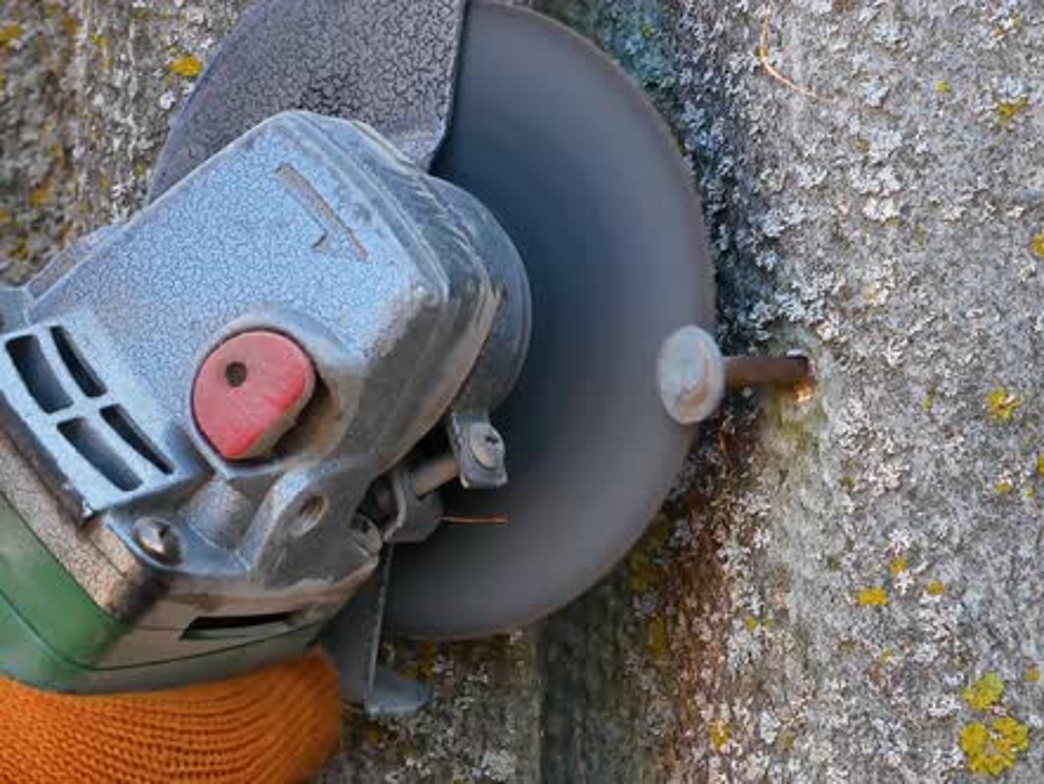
Q1. What does the red knob measure across in centimeters?
A1. 2

